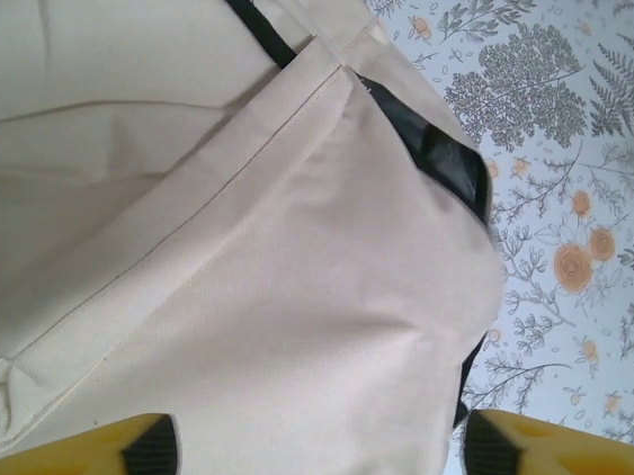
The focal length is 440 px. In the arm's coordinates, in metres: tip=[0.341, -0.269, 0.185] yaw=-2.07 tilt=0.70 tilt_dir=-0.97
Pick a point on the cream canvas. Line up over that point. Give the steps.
Cream canvas: pixel (229, 225)
Where the gripper would land: (231, 384)
Offset right in the image ~ -0.004 m
Offset up in the image ~ 0.073 m
Image right, in the arm's axes = (cos(yaw), sin(yaw)) = (cos(-2.07), sin(-2.07)) = (-0.479, -0.878)
Image up, in the arm's axes = (-sin(yaw), cos(yaw)) = (0.878, -0.479)
Move = offset right * image right + offset up * image up = -0.004 * (-0.479, -0.878) + 0.073 * (0.878, -0.479) = (0.066, -0.031) m
Goal = tip + move = (0.341, -0.269) + (0.066, -0.031) = (0.407, -0.300) m
Distance to move = sqrt(0.066**2 + (-0.031)**2) = 0.073 m
Lined up already (within 0.02 m)? 0.073 >= 0.02, so no
